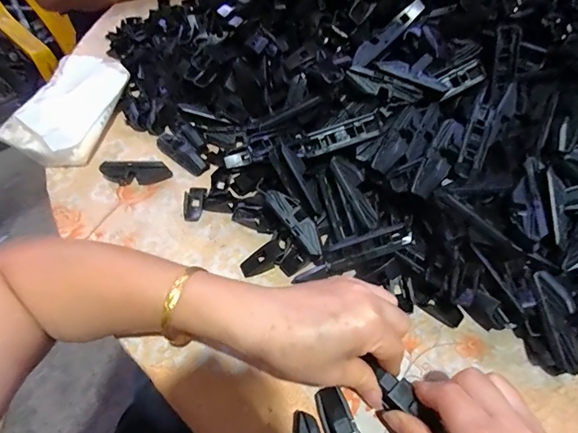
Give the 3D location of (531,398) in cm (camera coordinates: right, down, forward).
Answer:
(17.7, 13.3, 27.7)

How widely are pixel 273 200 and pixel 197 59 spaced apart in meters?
0.21

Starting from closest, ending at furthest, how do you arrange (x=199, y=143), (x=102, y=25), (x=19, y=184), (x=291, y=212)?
(x=291, y=212)
(x=199, y=143)
(x=102, y=25)
(x=19, y=184)

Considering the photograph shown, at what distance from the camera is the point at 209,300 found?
253 mm

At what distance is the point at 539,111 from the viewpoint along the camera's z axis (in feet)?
1.22

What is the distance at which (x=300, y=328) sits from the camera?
0.762 feet

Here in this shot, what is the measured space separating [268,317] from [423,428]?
0.401ft

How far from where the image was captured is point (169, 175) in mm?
405

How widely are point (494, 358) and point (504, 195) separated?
143 millimetres

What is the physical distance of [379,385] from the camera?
0.882 feet

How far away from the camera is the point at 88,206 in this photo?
390mm

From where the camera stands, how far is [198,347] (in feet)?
1.00

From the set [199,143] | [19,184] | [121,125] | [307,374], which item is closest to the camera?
[307,374]

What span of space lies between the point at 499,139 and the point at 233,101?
0.885 feet

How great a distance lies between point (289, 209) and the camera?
13.26 inches

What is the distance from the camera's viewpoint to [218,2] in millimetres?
445

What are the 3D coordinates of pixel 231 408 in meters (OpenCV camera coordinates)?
(-0.043, 0.143, 0.282)

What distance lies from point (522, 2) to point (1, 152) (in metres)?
1.72

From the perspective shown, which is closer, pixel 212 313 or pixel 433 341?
pixel 212 313

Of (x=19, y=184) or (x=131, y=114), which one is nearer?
(x=131, y=114)

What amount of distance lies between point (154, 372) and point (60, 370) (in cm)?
86.7

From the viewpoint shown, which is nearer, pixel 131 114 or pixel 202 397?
pixel 202 397

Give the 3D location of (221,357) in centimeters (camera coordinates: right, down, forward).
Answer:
(-5.3, 11.1, 30.0)
